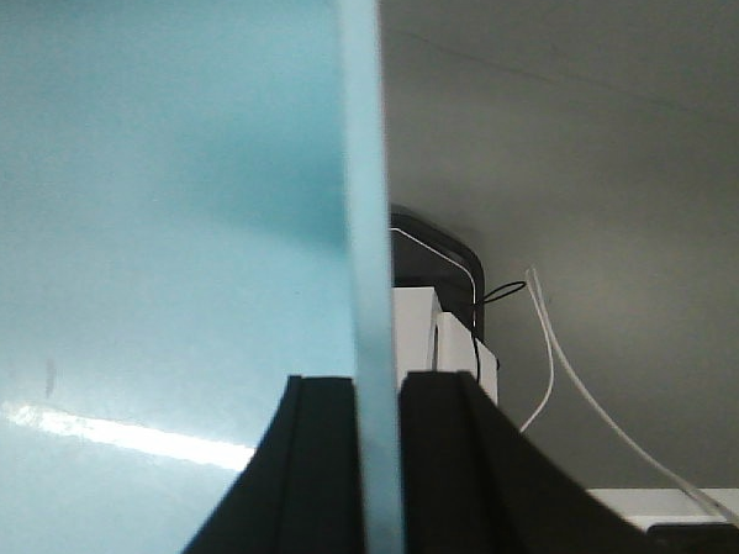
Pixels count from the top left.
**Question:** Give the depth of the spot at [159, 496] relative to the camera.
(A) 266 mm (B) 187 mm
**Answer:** (B) 187 mm

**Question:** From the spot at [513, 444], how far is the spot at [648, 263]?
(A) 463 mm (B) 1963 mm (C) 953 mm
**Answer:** (C) 953 mm

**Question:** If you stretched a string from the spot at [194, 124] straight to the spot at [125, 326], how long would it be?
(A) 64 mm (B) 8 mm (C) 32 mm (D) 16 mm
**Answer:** (A) 64 mm

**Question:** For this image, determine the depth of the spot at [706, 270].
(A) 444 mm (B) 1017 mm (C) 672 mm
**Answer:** (B) 1017 mm

